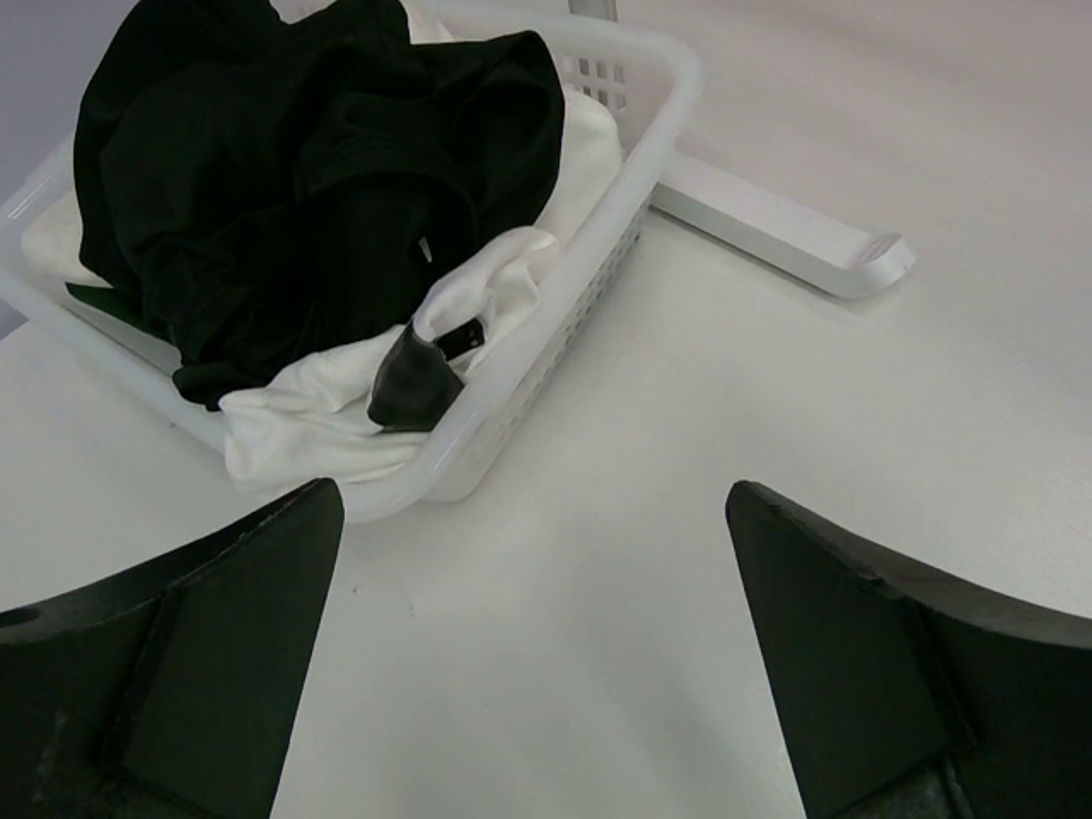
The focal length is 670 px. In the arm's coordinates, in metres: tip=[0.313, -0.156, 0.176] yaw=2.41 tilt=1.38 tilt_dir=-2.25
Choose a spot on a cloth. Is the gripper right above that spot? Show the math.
Cloth: pixel (301, 427)
Spot straight below the gripper: (638, 641)
Error right in the image: about -0.097 m
Error up in the image: about 0.051 m
Image right, in the arm's axes = (cos(yaw), sin(yaw)) = (cos(2.41), sin(2.41)) = (-0.744, 0.668)
Image up, in the arm's axes = (-sin(yaw), cos(yaw)) = (-0.668, -0.744)
Move = error right * image right + error up * image up = -0.097 * (-0.744, 0.668) + 0.051 * (-0.668, -0.744) = (0.038, -0.103) m
Target = tip + move = (0.313, -0.156) + (0.038, -0.103) = (0.351, -0.259) m
Distance to move = sqrt(0.038^2 + (-0.103)^2) = 0.110 m
Lined up (within 0.02 m)? 0.110 >= 0.02, so no
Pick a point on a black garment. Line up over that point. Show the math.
Black garment: pixel (270, 166)
Spot straight below the gripper: (638, 641)
Error right in the image: about -0.107 m
Error up in the image: about 0.143 m
Image right, in the arm's axes = (cos(yaw), sin(yaw)) = (cos(2.41), sin(2.41)) = (-0.744, 0.668)
Image up, in the arm's axes = (-sin(yaw), cos(yaw)) = (-0.668, -0.744)
Move = error right * image right + error up * image up = -0.107 * (-0.744, 0.668) + 0.143 * (-0.668, -0.744) = (-0.016, -0.178) m
Target = tip + move = (0.313, -0.156) + (-0.016, -0.178) = (0.297, -0.334) m
Distance to move = sqrt((-0.016)^2 + (-0.178)^2) = 0.179 m
Lined up before moving (within 0.02 m)? 0.179 >= 0.02, so no
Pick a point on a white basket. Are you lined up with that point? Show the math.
White basket: pixel (638, 72)
Spot straight below the gripper: (638, 641)
Error right in the image: about 0.028 m
Error up in the image: about 0.239 m
Image right, in the arm's axes = (cos(yaw), sin(yaw)) = (cos(2.41), sin(2.41)) = (-0.744, 0.668)
Image up, in the arm's axes = (-sin(yaw), cos(yaw)) = (-0.668, -0.744)
Move = error right * image right + error up * image up = 0.028 * (-0.744, 0.668) + 0.239 * (-0.668, -0.744) = (-0.180, -0.159) m
Target = tip + move = (0.313, -0.156) + (-0.180, -0.159) = (0.133, -0.315) m
Distance to move = sqrt((-0.180)^2 + (-0.159)^2) = 0.240 m
Lined up (within 0.02 m)? 0.240 >= 0.02, so no
